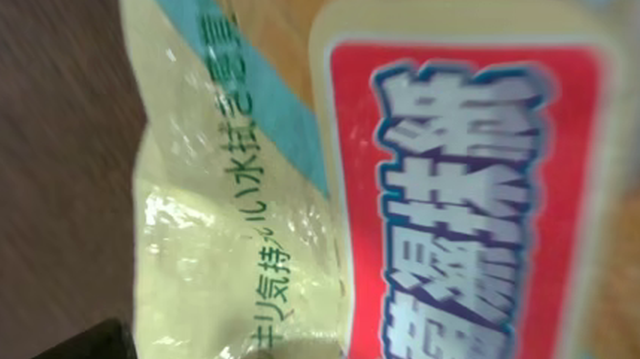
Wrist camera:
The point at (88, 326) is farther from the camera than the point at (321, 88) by 48 millimetres.
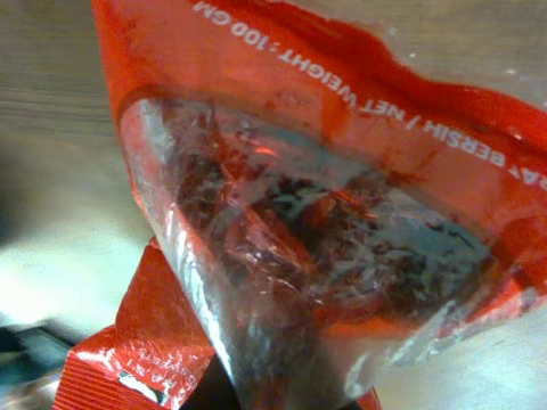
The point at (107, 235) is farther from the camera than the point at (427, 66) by 191 millimetres.
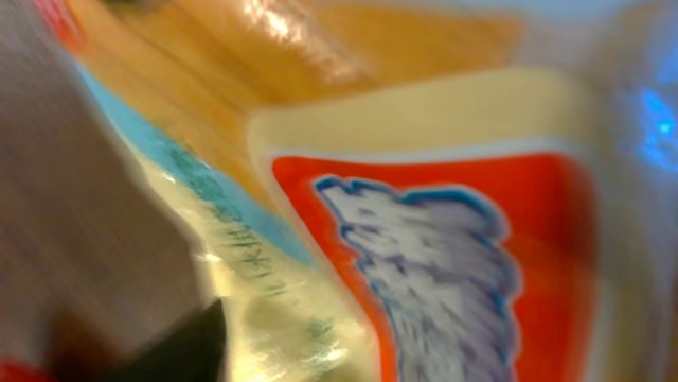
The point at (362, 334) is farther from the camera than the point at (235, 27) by 21 millimetres.
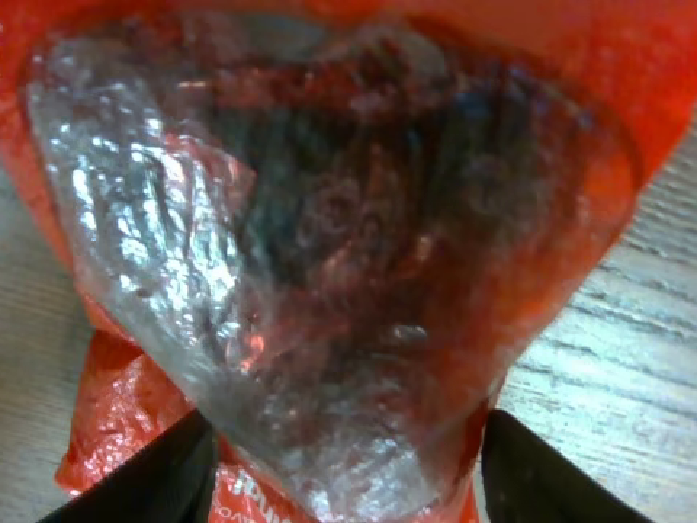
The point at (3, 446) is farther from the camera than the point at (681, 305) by 48 millimetres.
